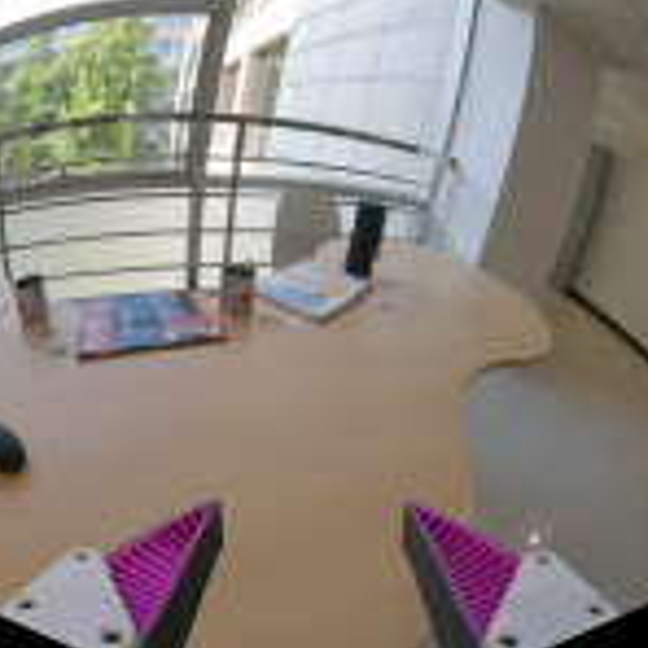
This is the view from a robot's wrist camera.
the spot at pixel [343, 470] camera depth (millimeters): 479
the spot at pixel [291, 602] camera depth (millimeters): 308
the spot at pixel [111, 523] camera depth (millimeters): 334
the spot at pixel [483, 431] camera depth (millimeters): 1885
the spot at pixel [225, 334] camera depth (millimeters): 693
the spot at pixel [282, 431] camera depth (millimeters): 519
